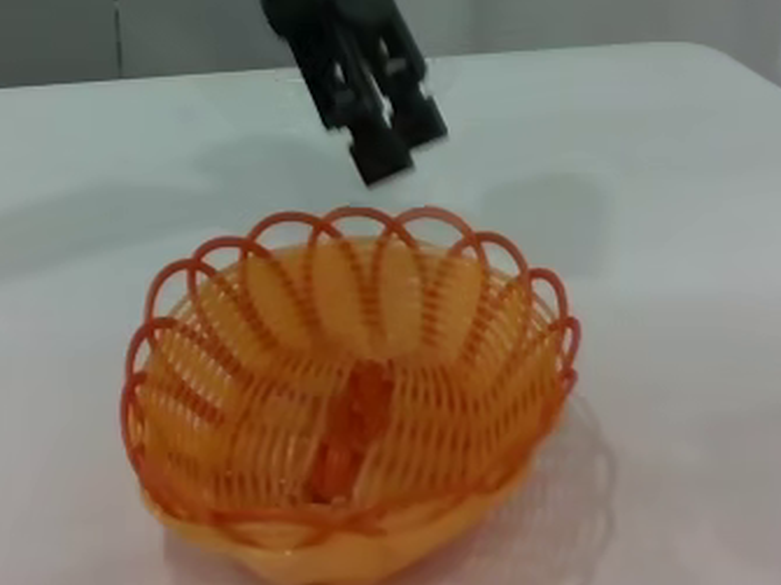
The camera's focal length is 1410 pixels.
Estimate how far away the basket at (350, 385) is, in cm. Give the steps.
True size ≈ 14.5 cm
Opposite edges: (122, 398), (565, 398)
Size in the image = 565 - 122 = 443 px
Distance = focal length × true size / size in the image = 1410 × 14.5 / 443 = 46.2 cm
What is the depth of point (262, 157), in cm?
74.2
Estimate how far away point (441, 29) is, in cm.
153.1
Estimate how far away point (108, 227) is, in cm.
66.0
